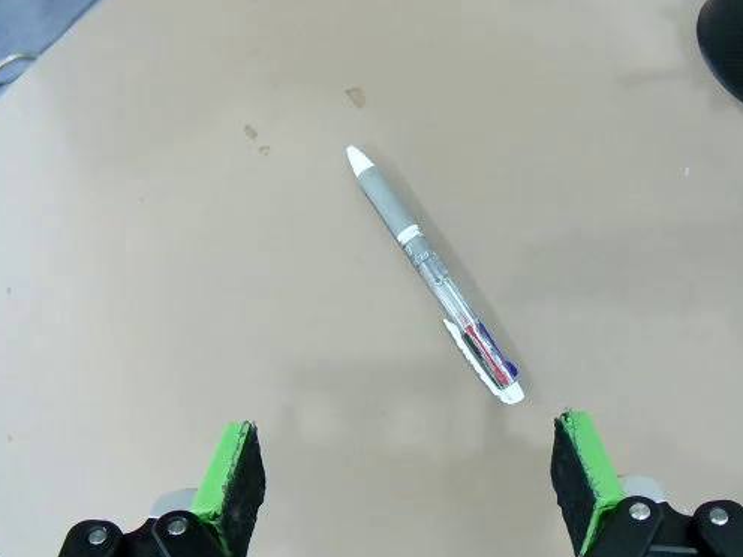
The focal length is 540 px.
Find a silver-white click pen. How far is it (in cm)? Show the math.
Location: (435, 273)
Edge pixels: (346, 154), (517, 401)
Apparent span = sqrt((517 - 346)^2 + (401 - 154)^2) = 300 px
Real span: about 13.8 cm
Distance = focal length * real span / apparent span = 540 * 13.8 / 300 = 24.8 cm
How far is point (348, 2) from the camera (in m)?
0.269
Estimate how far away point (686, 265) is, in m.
0.230
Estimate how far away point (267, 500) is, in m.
0.246
